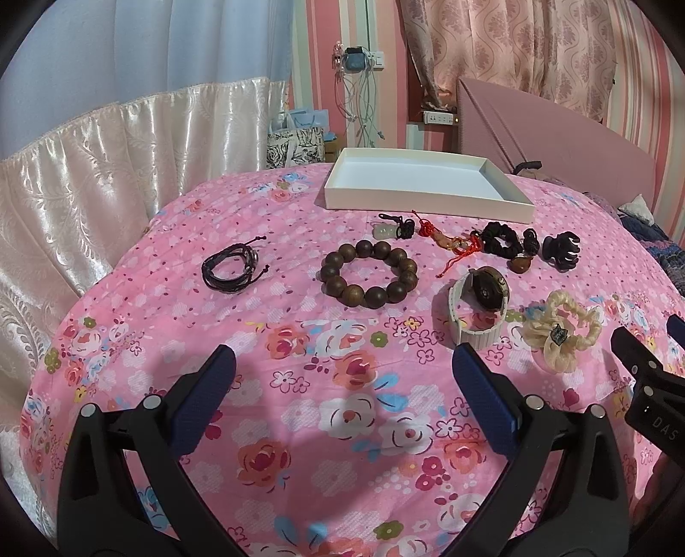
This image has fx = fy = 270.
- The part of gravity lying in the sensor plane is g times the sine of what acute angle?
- 49 deg
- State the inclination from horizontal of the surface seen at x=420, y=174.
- 2 deg
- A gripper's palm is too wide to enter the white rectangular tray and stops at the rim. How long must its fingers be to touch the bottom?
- 3.0 centimetres
